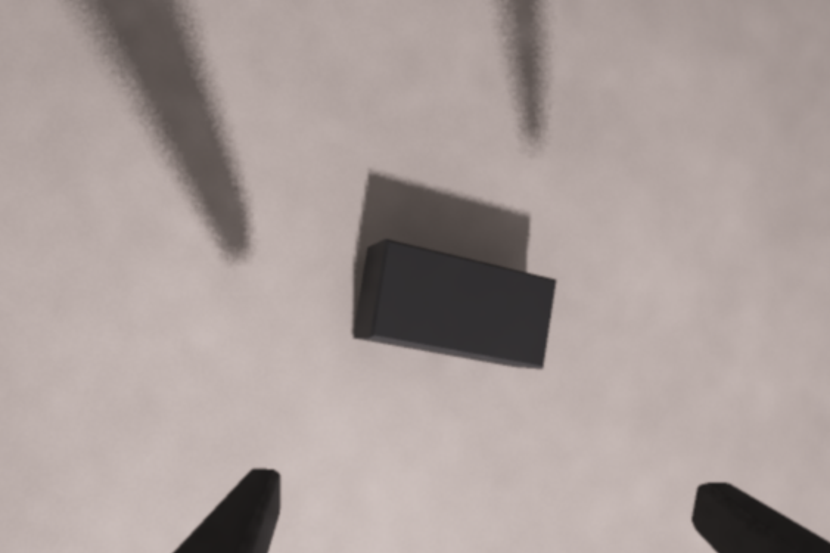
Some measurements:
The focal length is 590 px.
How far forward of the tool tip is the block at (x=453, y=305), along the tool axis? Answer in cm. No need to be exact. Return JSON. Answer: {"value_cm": 5}
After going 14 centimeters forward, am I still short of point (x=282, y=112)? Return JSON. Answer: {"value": false}
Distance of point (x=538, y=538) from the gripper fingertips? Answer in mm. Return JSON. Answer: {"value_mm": 86}
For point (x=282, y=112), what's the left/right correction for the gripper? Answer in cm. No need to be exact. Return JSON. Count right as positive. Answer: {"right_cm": -5}
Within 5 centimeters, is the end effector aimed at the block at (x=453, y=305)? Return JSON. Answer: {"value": true}
